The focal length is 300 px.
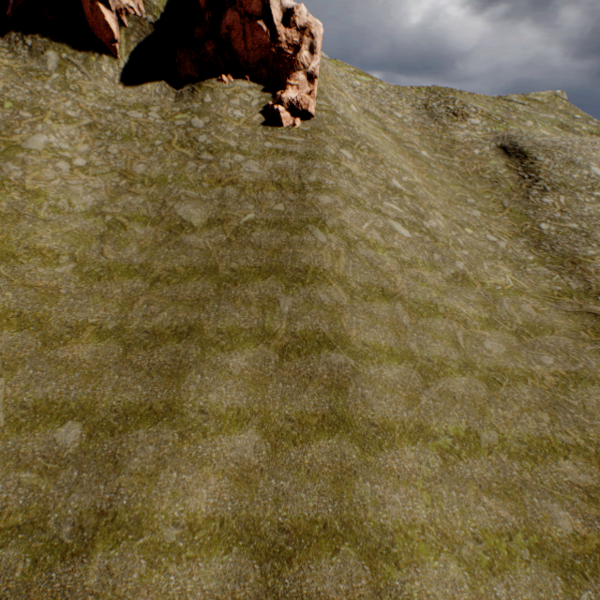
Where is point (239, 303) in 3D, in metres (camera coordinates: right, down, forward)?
(-2.61, 0.14, 12.95)

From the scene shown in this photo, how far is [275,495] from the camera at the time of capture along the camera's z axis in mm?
9219

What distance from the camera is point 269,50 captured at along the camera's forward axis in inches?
873

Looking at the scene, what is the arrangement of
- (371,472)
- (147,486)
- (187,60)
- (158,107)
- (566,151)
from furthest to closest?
(566,151) > (187,60) > (158,107) > (371,472) > (147,486)

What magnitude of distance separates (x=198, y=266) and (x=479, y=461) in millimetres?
13836

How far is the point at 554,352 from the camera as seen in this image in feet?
48.6

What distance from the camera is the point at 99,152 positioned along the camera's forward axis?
17.3 m

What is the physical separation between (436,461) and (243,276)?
34.4ft

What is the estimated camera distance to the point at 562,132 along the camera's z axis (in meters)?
40.7

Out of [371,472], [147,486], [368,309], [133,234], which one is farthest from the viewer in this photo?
[133,234]

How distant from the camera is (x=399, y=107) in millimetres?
36188

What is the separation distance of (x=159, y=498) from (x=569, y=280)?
79.9 ft

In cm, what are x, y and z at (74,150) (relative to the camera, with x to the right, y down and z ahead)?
(-1273, -844, 1694)

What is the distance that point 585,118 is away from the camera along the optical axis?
46.8 metres

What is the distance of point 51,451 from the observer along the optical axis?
9.52 meters

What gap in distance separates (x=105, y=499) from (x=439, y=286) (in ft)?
54.2

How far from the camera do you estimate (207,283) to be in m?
13.5

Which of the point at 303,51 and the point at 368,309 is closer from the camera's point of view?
the point at 368,309

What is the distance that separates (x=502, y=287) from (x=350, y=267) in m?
10.2

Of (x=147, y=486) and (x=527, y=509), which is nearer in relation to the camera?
(x=147, y=486)

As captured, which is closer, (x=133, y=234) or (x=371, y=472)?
(x=371, y=472)

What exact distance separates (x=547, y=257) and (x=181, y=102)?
27.3 meters

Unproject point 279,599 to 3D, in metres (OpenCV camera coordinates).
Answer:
(-0.53, 7.83, 7.84)
